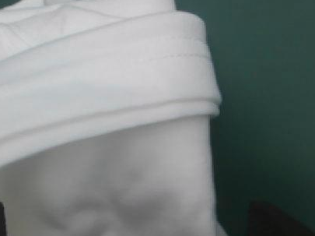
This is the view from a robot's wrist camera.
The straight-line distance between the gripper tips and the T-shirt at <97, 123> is 1.5in.
